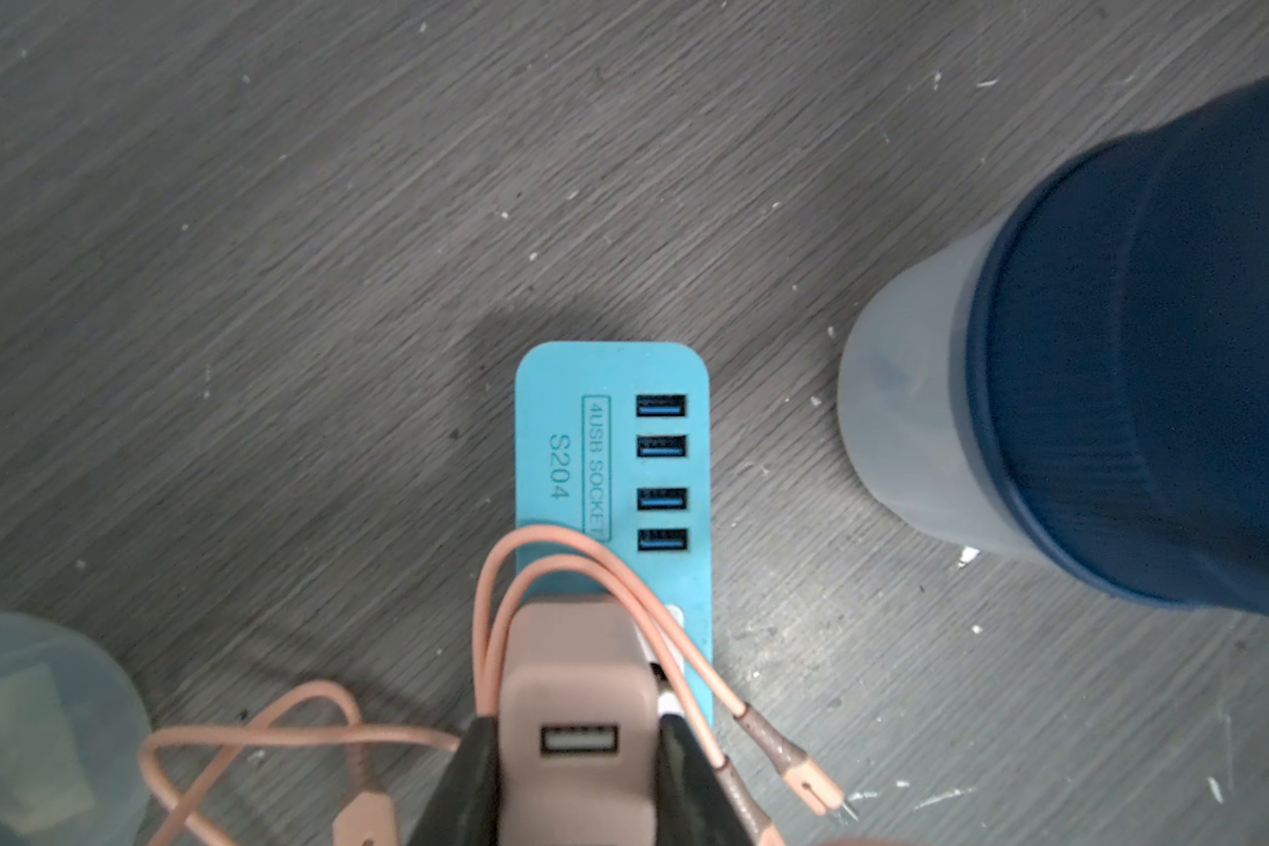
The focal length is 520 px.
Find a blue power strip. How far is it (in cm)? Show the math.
Pixel: (609, 401)
Opposite edges: (516, 501), (710, 499)
Apparent size = √((710 - 516)² + (501 - 499)²) = 194 px
Actual size ≈ 4.5 cm
Depth = focal length · actual size / apparent size = 520 · 4.5 / 194 = 12.1 cm
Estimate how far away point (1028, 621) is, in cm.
16.5
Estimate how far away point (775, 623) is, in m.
0.158
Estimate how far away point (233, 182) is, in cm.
14.6
